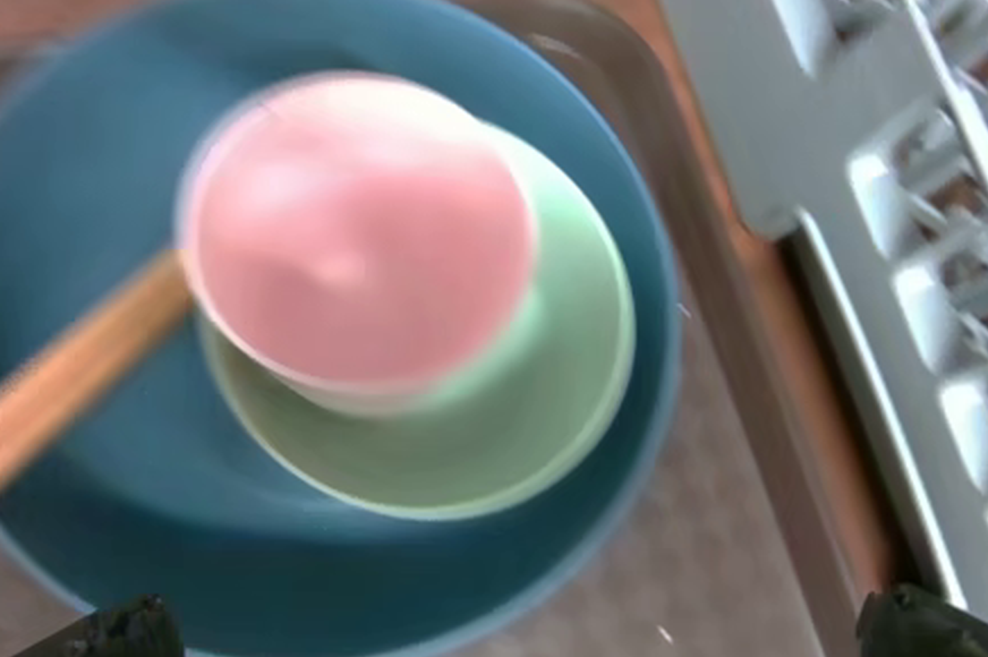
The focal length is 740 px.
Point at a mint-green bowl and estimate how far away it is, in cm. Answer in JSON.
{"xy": [447, 461], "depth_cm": 21.2}
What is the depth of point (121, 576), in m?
0.185
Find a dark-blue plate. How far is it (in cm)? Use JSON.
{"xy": [311, 585], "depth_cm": 21.0}
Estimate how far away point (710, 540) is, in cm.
26.0
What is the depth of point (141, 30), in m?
0.213
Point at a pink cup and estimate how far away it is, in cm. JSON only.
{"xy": [356, 218], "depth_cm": 17.2}
